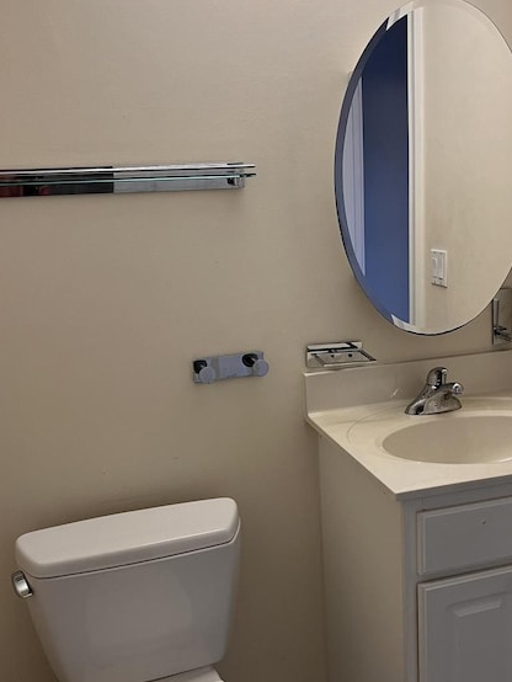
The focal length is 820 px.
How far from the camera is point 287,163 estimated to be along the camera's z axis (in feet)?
5.99

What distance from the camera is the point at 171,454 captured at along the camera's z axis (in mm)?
1869

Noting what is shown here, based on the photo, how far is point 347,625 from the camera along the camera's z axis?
72.8 inches

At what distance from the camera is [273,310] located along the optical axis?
1867 mm

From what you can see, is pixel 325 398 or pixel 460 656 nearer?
pixel 460 656

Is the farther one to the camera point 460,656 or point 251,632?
point 251,632

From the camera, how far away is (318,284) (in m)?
1.89

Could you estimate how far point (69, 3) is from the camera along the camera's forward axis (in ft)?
5.47

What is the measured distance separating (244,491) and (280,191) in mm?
698

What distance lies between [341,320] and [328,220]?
23 cm

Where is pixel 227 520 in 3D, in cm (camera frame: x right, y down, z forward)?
(-6, 38, 171)

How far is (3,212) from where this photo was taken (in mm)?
1694

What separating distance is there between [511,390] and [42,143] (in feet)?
4.06

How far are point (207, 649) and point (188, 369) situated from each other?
60cm

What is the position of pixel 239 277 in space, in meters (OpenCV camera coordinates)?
(-0.04, -0.14, 1.84)

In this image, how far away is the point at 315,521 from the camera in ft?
6.52

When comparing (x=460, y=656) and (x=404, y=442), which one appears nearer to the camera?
(x=460, y=656)

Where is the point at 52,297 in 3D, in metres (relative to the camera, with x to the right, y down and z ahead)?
(-0.42, -0.09, 1.75)

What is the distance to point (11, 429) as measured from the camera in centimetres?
177

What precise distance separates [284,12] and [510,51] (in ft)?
1.71

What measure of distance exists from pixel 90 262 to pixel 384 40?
796 millimetres
